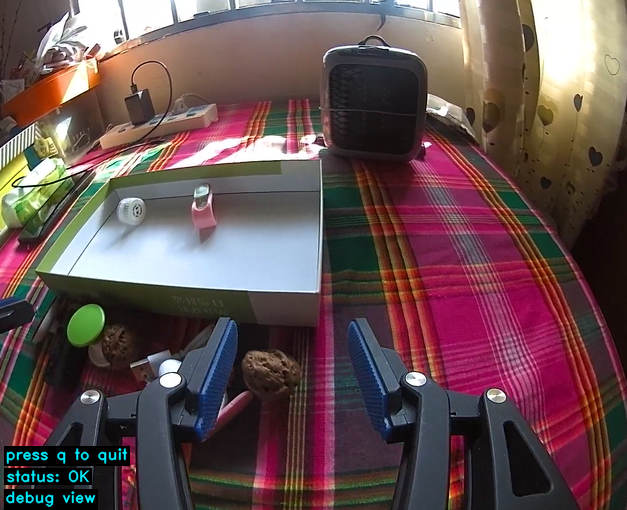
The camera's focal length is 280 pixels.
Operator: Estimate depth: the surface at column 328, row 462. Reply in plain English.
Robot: Its depth is about 11.6 centimeters.
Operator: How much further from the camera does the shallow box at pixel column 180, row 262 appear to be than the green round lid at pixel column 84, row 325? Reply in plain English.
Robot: By about 7.8 centimeters.
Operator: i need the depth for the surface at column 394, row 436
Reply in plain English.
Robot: Around 6.5 centimeters.
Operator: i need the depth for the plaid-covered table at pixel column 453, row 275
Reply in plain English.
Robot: 19.8 centimeters from the camera.
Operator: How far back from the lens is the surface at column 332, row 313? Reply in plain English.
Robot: 18.0 centimeters from the camera.
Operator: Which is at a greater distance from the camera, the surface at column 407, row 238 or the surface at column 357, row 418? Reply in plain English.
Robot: That would be the surface at column 407, row 238.
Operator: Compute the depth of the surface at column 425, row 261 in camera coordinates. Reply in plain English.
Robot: The depth is 20.9 centimeters.
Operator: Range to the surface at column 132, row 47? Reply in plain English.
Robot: 43.8 centimeters, roughly.
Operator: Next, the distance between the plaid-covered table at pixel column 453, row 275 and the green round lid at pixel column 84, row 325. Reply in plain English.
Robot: Just about 26.2 centimeters.
